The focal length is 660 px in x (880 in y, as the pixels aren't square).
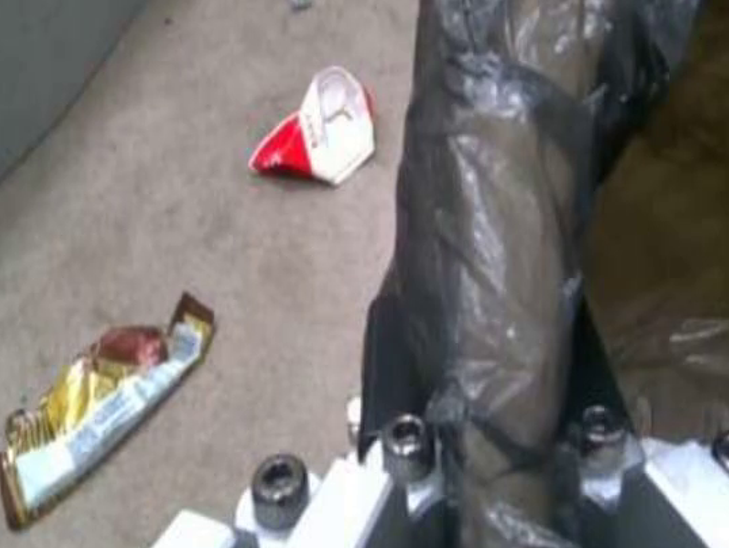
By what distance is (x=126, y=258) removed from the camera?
0.672 metres

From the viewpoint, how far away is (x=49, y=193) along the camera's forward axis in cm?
72.1

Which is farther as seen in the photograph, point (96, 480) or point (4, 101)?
point (4, 101)

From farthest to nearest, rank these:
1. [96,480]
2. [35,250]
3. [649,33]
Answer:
[35,250], [96,480], [649,33]

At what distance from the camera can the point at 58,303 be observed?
63.7cm

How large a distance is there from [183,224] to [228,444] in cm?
21.9

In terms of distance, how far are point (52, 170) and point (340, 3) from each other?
1.419 ft

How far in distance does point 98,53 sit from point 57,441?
0.440 m

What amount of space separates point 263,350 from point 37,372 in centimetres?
19.4

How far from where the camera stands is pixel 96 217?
70.3cm

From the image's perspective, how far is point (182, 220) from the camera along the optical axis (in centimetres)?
70.2

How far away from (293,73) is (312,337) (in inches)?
13.35

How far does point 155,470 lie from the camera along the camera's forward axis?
1.767 ft

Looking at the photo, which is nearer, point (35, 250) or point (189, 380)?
point (189, 380)

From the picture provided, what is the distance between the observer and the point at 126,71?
2.772 ft

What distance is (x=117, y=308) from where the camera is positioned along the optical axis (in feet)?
2.086

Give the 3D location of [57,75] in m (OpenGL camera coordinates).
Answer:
(-0.347, 0.169, -0.767)

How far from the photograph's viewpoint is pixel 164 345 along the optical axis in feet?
1.892

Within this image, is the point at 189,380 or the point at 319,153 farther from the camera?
the point at 319,153

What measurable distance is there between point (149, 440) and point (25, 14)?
381mm

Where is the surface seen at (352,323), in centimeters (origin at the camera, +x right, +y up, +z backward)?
(-1.0, -3.4, -62.7)

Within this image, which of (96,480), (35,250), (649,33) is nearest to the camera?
(649,33)

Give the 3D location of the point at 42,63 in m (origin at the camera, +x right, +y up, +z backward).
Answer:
(-0.350, 0.173, -0.738)
